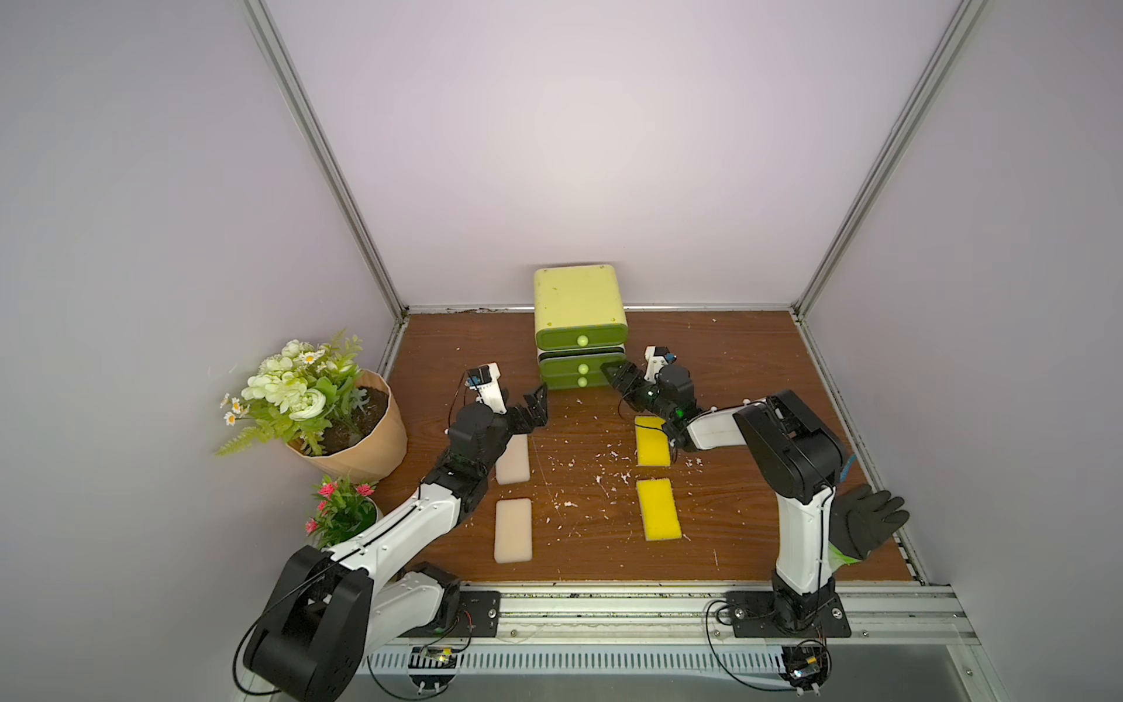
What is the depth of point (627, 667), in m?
0.707
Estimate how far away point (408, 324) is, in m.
1.226
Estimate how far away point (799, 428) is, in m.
0.600
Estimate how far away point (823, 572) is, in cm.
63.0
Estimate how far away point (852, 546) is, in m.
0.813
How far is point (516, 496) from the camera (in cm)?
88.7
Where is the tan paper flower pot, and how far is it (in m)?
(380, 453), 0.792 m
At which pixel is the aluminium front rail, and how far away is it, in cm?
(534, 616), 76.3 cm
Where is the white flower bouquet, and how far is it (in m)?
(295, 393), 0.669 m
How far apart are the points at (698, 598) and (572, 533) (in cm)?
25.8
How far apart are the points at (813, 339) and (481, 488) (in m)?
1.035
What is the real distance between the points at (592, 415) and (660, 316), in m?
0.375
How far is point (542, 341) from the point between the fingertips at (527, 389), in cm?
12.2
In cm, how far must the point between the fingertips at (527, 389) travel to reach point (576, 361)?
15.6
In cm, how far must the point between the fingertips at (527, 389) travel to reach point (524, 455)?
18.0
